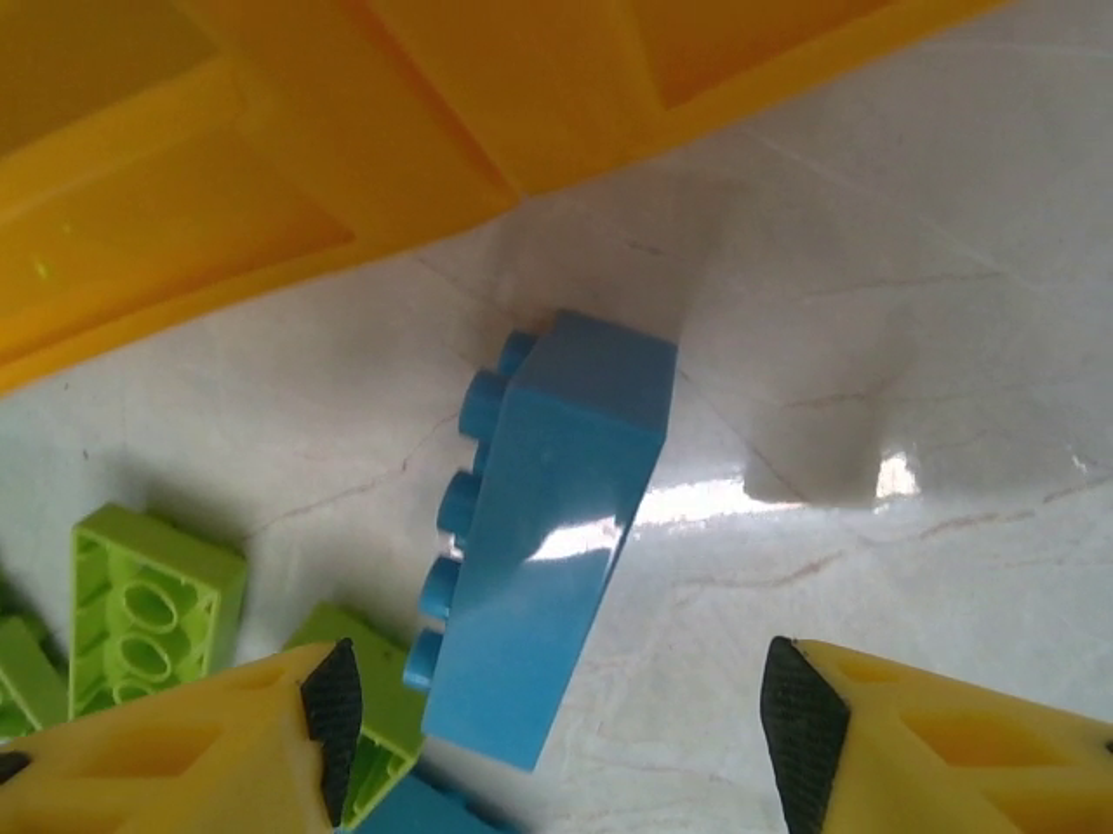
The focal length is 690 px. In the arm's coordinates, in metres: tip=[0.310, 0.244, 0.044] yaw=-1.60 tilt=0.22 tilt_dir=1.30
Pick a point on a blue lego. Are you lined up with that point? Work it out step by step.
Blue lego: at (548, 530)
Going straight down, the gripper lands at: (561, 667)
Offset right in the image ≈ -0.002 m
Offset up in the image ≈ 0.022 m
Image right, in the arm's axes = (cos(yaw), sin(yaw)) = (cos(-1.60), sin(-1.60)) = (-0.029, -1.000)
Image up, in the arm's axes = (-sin(yaw), cos(yaw)) = (1.000, -0.029)
Move = offset right * image right + offset up * image up = -0.002 * (-0.029, -1.000) + 0.022 * (1.000, -0.029) = (0.022, 0.001) m
New position = tip + move = (0.310, 0.244) + (0.022, 0.001) = (0.332, 0.245) m
Distance to move = sqrt(0.022^2 + 0.001^2) = 0.022 m
Lined up (within 0.02 m)? 0.022 >= 0.02, so no
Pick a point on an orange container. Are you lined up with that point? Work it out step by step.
Orange container: at (348, 105)
Going straight down, the gripper lands at: (561, 667)
Offset right in the image ≈ -0.013 m
Offset up in the image ≈ 0.071 m
Image right, in the arm's axes = (cos(yaw), sin(yaw)) = (cos(-1.60), sin(-1.60)) = (-0.029, -1.000)
Image up, in the arm's axes = (-sin(yaw), cos(yaw)) = (1.000, -0.029)
Move = offset right * image right + offset up * image up = -0.013 * (-0.029, -1.000) + 0.071 * (1.000, -0.029) = (0.071, 0.011) m
New position = tip + move = (0.310, 0.244) + (0.071, 0.011) = (0.381, 0.255) m
Distance to move = sqrt(0.071^2 + 0.011^2) = 0.072 m
Lined up (within 0.02 m)? 0.072 >= 0.02, so no
